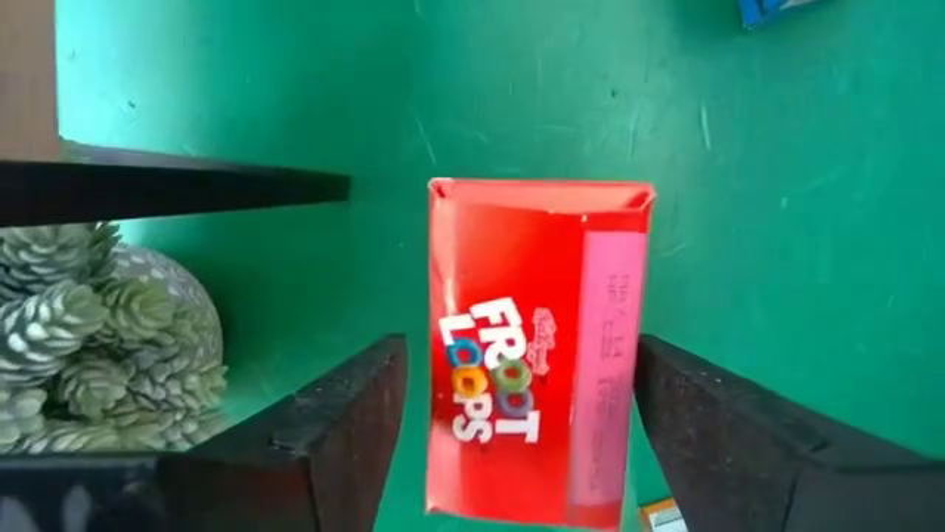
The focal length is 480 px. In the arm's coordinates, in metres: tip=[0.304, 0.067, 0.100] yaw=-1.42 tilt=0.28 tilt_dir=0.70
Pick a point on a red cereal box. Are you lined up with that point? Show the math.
Red cereal box: at (535, 348)
Where the gripper would land: (521, 354)
Error right in the image ≈ 0.004 m
Error up in the image ≈ 0.004 m
Image right, in the arm's axes = (cos(yaw), sin(yaw)) = (cos(-1.42), sin(-1.42)) = (0.150, -0.989)
Image up, in the arm's axes = (-sin(yaw), cos(yaw)) = (0.989, 0.150)
Move = error right × image right + error up × image up = 0.004 × (0.150, -0.989) + 0.004 × (0.989, 0.150) = (0.005, -0.003) m
Target = tip + move = (0.304, 0.067) + (0.005, -0.003) = (0.309, 0.064) m
Length of the move = √(0.005² + (-0.003)²) = 0.006 m
Lined up (within 0.02 m)? 0.006 < 0.02, so yes
